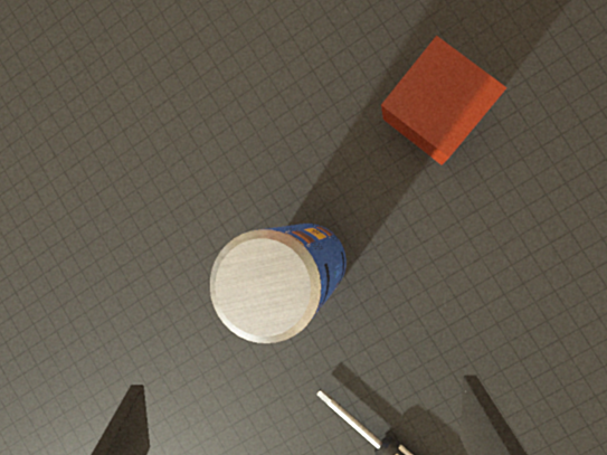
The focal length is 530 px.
Question: How far off is the spot at column 585, row 340 from the screwdriver at pixel column 391, row 453?
A) 15 cm
B) 7 cm
C) 4 cm
D) 29 cm
Answer: A)

Question: ok so the screwdriver at pixel column 391, row 453 and the can at pixel column 276, row 280, which one is further away from the camera in this shot
A) the can
B) the screwdriver
Answer: B)

Question: Report the depth value at the block at pixel column 440, row 100.
A) 67 cm
B) 31 cm
Answer: B)

Question: How distant is the block at pixel column 440, row 100 from the spot at column 56, row 392?
A) 35 cm
B) 23 cm
C) 16 cm
D) 10 cm
Answer: A)

Question: Guess how far the spot at column 585, row 340 is from the lens.
A) 16 cm
B) 35 cm
Answer: B)

Question: How far from the can at pixel column 276, row 280 is the spot at column 72, row 420?
A) 15 cm
B) 8 cm
C) 27 cm
Answer: C)

Question: Calculate the distance from the spot at column 142, row 73 to the spot at column 171, row 252.
A) 13 cm
B) 26 cm
Answer: A)

Question: Determine the additional camera distance of the spot at column 72, row 420 over the spot at column 498, row 267.
A) 10 cm
B) 16 cm
C) 6 cm
D) 3 cm
Answer: C)

